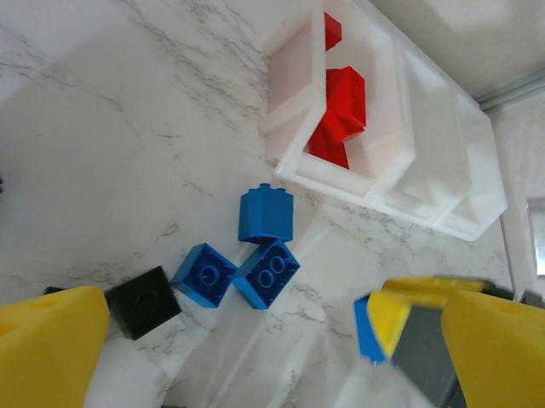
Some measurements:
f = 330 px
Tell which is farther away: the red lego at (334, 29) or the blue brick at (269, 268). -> The red lego
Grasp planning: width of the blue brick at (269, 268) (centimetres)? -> 3.5 cm
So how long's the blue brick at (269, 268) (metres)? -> 0.051 m
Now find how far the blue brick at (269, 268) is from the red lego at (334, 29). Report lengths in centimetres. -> 22.6 cm
